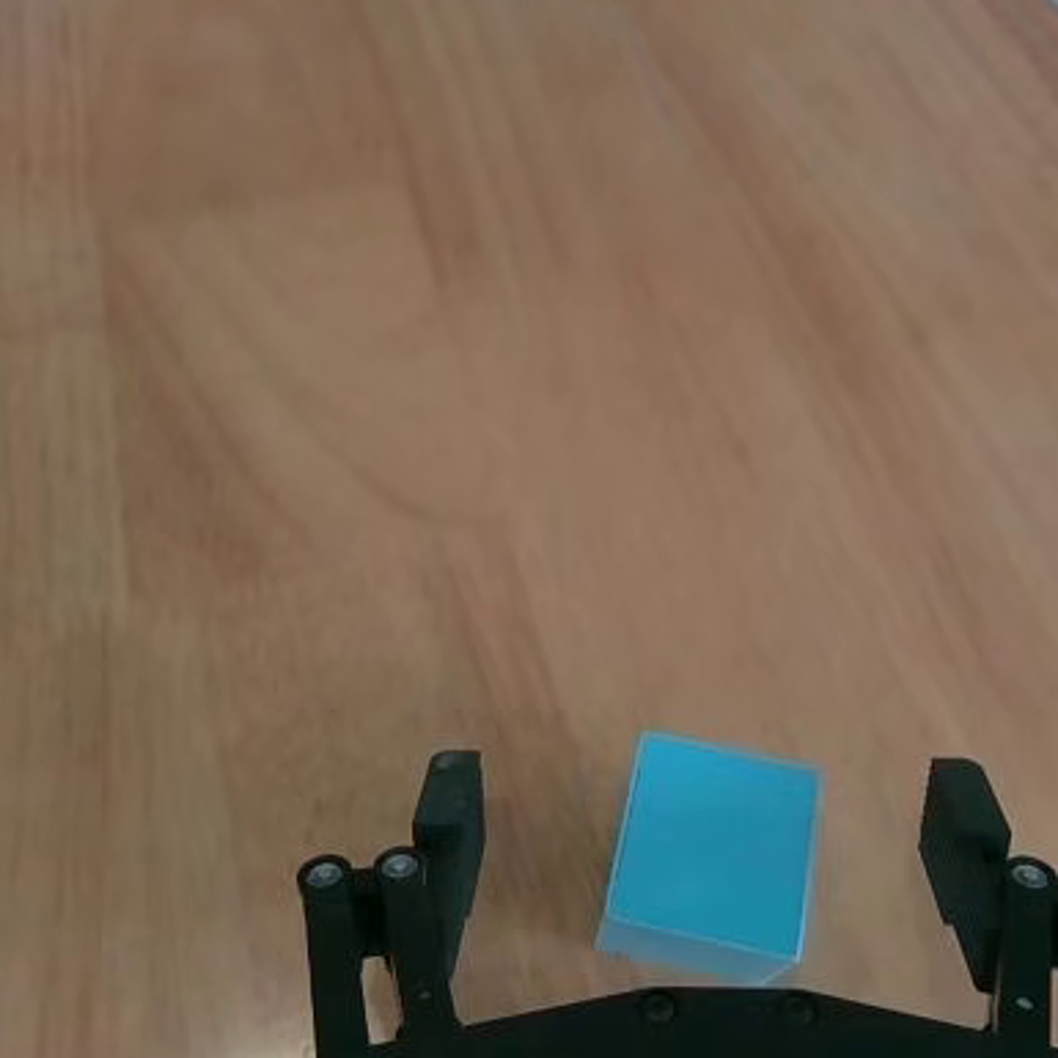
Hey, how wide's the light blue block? 0.031 m
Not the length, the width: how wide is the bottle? This image doesn't seem to have a bottle in it.
